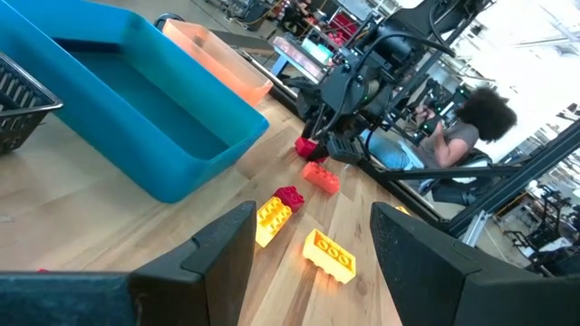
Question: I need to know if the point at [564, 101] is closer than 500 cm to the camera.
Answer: Yes.

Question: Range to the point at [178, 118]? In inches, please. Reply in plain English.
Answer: Measured from the camera, the point at [178, 118] is 15.8 in away.

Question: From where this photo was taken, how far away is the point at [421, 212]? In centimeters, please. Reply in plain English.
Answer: The point at [421, 212] lies at roughly 73.1 cm from the camera.

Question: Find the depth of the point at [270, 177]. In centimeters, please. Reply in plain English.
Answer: The point at [270, 177] has a depth from the camera of 43.1 cm.

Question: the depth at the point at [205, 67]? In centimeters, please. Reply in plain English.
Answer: The camera is separated from the point at [205, 67] by 41.8 cm.

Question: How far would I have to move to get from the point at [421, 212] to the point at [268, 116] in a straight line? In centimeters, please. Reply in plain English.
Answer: The point at [268, 116] lies at a distance from the point at [421, 212] of about 44.9 cm.

